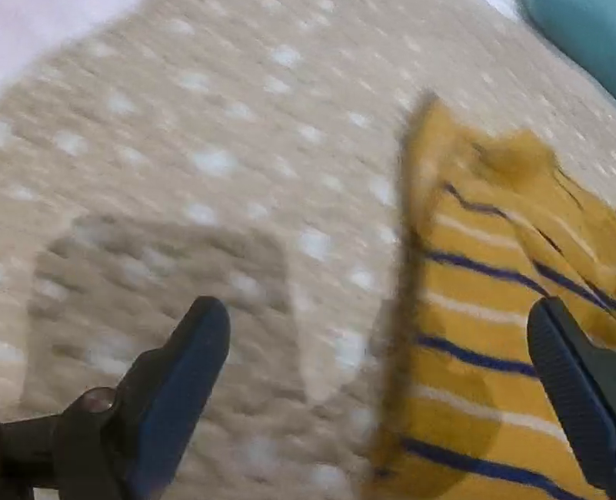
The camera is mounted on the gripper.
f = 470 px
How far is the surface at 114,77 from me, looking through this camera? I'd say 0.191 meters.
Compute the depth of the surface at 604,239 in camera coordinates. The surface at 604,239 sits about 0.319 meters away.
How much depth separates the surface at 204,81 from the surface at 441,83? By about 0.135 meters.
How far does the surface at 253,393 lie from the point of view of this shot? Roughly 0.160 meters from the viewpoint.
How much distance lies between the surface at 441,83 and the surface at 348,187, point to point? Approximately 0.179 meters.
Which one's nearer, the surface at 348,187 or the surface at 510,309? The surface at 510,309, I think.
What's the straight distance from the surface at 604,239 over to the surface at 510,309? About 0.204 meters apart.
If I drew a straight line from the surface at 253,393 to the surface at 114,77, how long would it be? Best guess: 0.146 meters.
